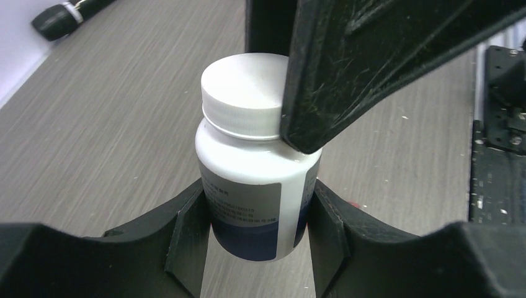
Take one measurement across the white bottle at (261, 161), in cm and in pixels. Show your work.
Physical span ≈ 9.4 cm
Opposite edges: (239, 54), (281, 258)
Span in the image = √((281 - 239)² + (258 - 54)²) = 208 px
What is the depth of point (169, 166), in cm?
38.0
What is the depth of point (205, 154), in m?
0.097
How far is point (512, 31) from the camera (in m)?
0.482
